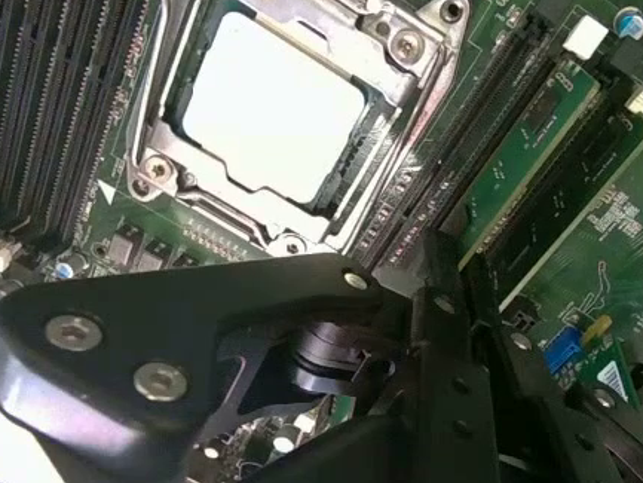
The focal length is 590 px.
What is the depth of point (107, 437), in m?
0.069
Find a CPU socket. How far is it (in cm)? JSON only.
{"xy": [293, 86], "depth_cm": 15.7}
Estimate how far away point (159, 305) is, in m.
0.087
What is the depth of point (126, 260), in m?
0.194
